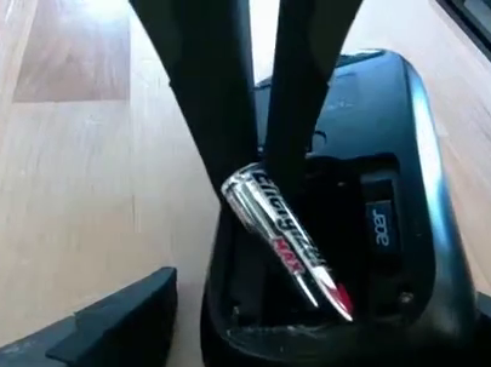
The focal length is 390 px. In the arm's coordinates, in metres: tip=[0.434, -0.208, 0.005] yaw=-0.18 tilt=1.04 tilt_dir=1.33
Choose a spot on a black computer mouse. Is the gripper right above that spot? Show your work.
Black computer mouse: pixel (417, 182)
Going straight down, the gripper lands at: (298, 289)
Offset right in the picture: about 0.020 m
Offset up in the picture: about 0.005 m
Picture right, in the arm's axes = (cos(yaw), sin(yaw)) = (cos(-0.18), sin(-0.18)) = (0.984, -0.179)
Picture up, in the arm's axes = (-sin(yaw), cos(yaw)) = (0.179, 0.984)
Move = offset right * picture right + offset up * picture up = 0.020 * (0.984, -0.179) + 0.005 * (0.179, 0.984) = (0.021, 0.001) m
Goal = tip + move = (0.434, -0.208) + (0.021, 0.001) = (0.455, -0.207) m
Distance to move = sqrt(0.021^2 + 0.001^2) = 0.021 m
Lined up (within 0.02 m)? 0.021 >= 0.02, so no
